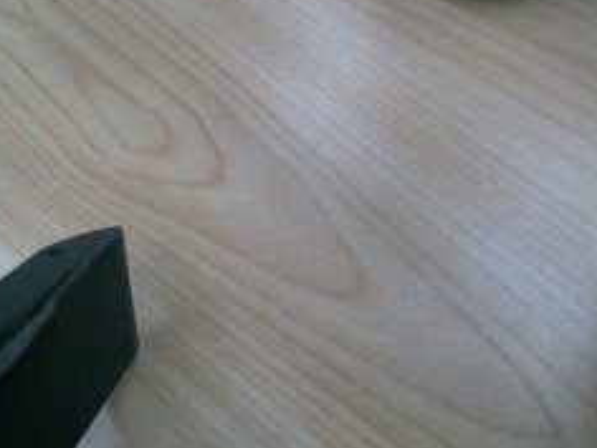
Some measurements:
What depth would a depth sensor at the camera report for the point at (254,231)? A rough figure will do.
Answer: About 14 centimetres
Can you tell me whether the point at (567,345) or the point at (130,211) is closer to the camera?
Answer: The point at (567,345)
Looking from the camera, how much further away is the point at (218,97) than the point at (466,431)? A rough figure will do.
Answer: About 4 centimetres
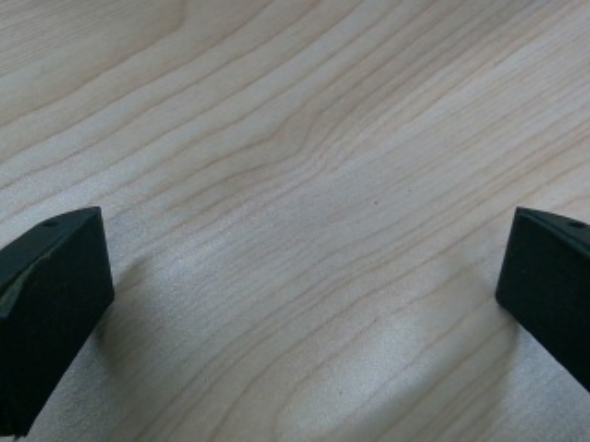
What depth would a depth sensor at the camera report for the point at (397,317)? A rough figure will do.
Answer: About 12 centimetres
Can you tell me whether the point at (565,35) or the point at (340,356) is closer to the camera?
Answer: The point at (340,356)
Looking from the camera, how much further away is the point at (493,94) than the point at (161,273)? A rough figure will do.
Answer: About 4 centimetres
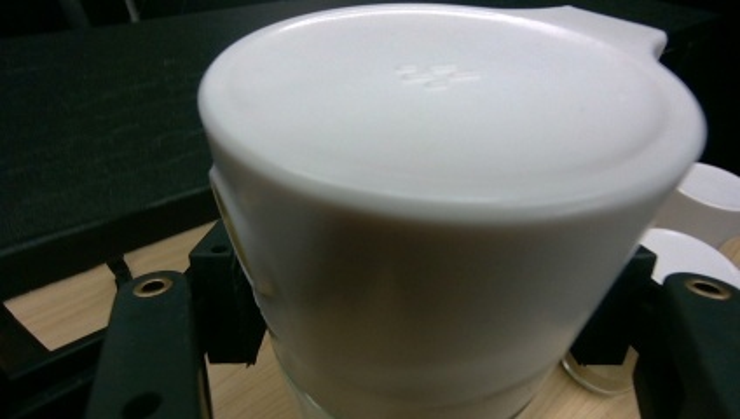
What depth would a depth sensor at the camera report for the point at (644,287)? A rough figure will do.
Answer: About 8 centimetres
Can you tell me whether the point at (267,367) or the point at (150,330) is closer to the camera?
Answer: The point at (150,330)
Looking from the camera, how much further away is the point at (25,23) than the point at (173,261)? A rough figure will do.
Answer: About 121 centimetres
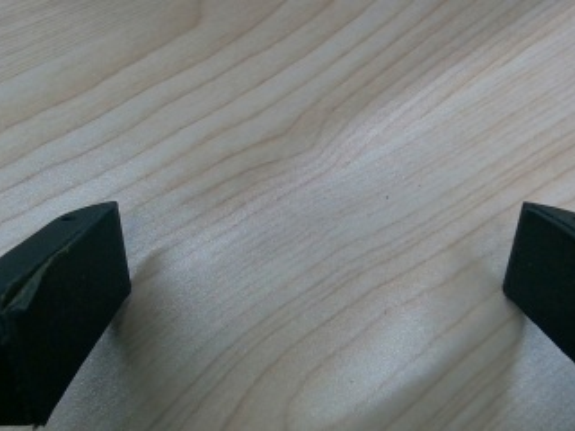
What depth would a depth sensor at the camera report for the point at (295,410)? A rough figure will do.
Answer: About 11 centimetres
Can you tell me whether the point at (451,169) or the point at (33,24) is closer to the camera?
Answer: The point at (451,169)
